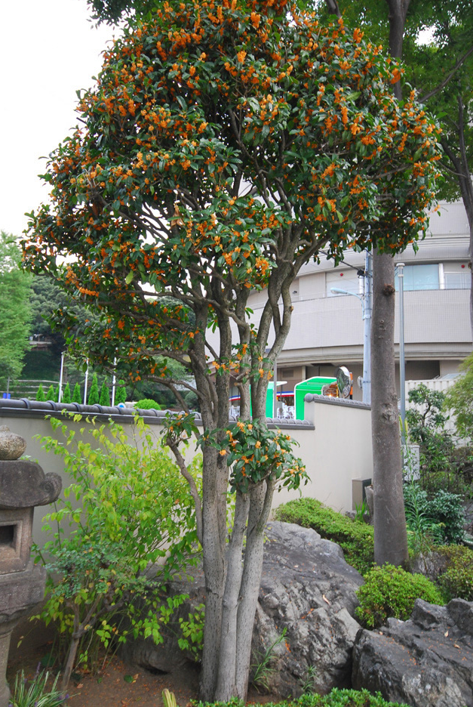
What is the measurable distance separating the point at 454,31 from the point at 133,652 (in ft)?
32.4

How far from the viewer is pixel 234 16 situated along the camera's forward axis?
3.61 m

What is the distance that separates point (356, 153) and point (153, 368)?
94.5 inches

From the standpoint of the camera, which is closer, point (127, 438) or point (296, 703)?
point (296, 703)

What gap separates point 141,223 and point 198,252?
0.73 metres

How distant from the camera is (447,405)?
1192 cm

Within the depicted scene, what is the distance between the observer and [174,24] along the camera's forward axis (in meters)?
3.82

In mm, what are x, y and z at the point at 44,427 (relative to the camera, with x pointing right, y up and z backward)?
(-1802, -690, -4784)

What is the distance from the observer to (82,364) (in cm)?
468

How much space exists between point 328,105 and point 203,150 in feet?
3.18

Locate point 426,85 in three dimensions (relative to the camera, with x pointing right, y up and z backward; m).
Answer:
(3.26, 4.59, -8.94)

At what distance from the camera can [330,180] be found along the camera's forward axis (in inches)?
141

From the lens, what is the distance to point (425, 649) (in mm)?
3716

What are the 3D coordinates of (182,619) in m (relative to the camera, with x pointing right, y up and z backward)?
(-0.46, -2.24, -4.28)

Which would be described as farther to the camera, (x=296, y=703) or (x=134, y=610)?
(x=134, y=610)

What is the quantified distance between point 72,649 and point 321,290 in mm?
22732

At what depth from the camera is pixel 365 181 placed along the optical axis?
3805mm

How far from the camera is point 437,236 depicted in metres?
22.6

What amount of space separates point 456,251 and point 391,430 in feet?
61.0

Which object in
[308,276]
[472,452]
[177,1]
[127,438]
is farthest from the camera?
[308,276]

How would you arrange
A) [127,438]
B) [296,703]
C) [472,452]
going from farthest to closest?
[472,452] → [127,438] → [296,703]

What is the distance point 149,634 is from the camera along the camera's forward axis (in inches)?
154
